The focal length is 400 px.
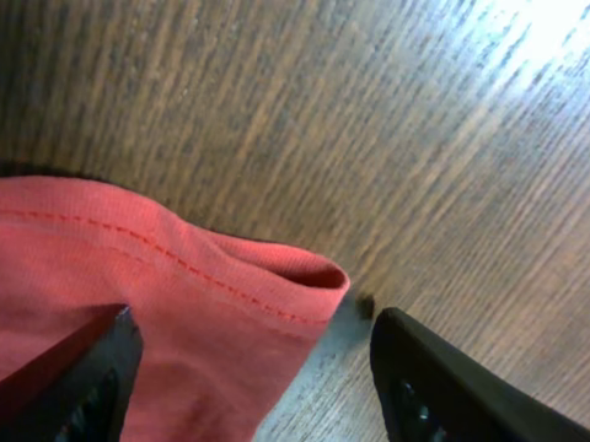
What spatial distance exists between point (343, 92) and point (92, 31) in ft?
0.151

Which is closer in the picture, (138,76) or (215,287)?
(138,76)

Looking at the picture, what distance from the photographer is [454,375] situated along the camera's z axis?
0.065m

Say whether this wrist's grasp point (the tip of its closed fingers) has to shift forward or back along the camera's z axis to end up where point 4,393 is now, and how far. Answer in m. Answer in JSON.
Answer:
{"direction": "back", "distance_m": 0.042}

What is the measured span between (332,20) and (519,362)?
10.5 centimetres

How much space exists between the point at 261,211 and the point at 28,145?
4.8 cm

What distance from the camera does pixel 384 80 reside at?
77 mm

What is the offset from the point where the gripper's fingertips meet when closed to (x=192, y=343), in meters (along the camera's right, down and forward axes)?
(-0.016, -0.004, 0.004)

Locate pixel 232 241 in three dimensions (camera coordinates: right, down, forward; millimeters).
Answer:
(-14, 4, 86)

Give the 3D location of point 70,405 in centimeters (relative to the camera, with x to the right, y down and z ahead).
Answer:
(-3.7, 3.1, 6.2)

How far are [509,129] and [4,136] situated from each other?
3.92 inches

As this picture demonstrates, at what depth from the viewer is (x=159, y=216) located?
0.080 metres

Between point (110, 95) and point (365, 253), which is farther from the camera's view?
point (365, 253)

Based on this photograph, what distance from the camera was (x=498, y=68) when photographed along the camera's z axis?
0.260 ft

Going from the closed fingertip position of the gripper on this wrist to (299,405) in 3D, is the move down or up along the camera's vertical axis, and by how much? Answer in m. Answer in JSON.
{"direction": "down", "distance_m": 0.018}

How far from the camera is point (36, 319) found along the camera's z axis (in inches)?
3.48

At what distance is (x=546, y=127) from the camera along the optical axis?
0.283 feet

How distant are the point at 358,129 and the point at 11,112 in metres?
0.066

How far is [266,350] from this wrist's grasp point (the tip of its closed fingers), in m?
0.009

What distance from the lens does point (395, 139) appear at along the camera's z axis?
8.2cm

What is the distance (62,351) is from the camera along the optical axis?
0.215 ft

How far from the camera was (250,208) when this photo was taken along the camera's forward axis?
0.084 m

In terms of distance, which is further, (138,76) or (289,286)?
(289,286)

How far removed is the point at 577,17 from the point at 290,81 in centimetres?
5.3

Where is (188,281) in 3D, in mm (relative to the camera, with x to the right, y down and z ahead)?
(-24, 14, 90)
